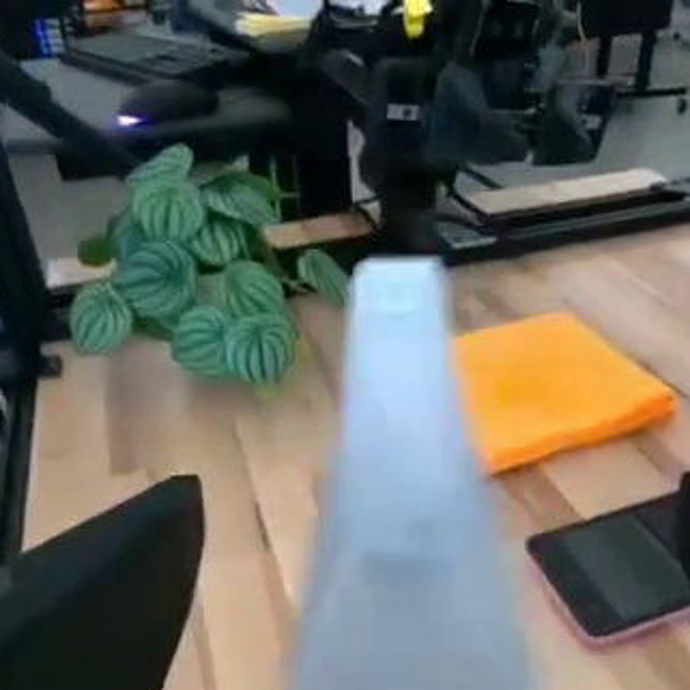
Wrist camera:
Suppose someone pokes the phone so it slides left in the picture; does it go away from the centre or toward the centre of the frame?
=> toward the centre
Would the phone be cut away before the middle if you cropped the photo bit by bit from its left side?
=> no
